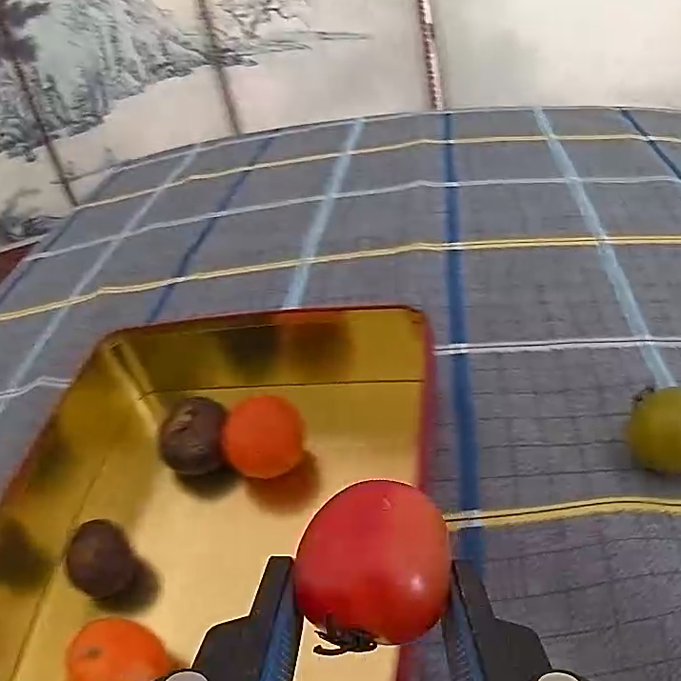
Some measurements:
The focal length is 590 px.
Q: Counting items across the picture from one side, which side, left or right, should you count from for the red tomato at column 370, row 562 to be counted after the green fruit at column 667, row 430?
A: right
Q: Someone behind the camera has a finger on the red tomato at column 370, row 562. Should I tell them to slide it right or left to reach the green fruit at column 667, row 430?
A: right
